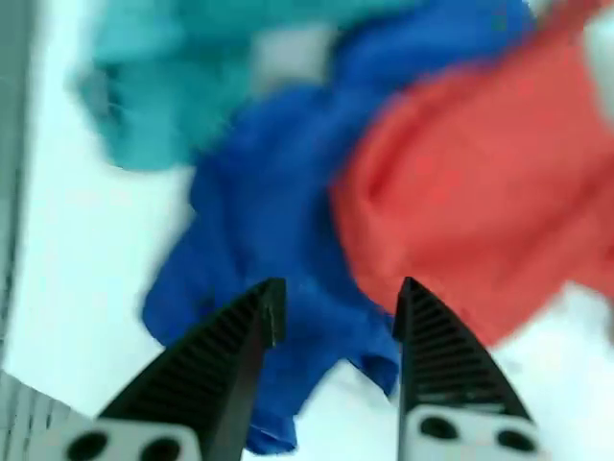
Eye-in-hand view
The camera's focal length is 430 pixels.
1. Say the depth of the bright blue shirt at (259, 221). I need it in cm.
Roughly 21.6 cm from the viewpoint.
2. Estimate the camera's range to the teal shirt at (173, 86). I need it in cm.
25.7 cm.
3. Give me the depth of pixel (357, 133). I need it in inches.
Pixel (357, 133) sits about 8.3 in away.
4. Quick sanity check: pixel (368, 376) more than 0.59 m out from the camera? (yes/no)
No.
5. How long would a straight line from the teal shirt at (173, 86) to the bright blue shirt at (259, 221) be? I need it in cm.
Looks like 10.6 cm.
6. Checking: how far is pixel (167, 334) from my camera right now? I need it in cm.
Close to 25.4 cm.
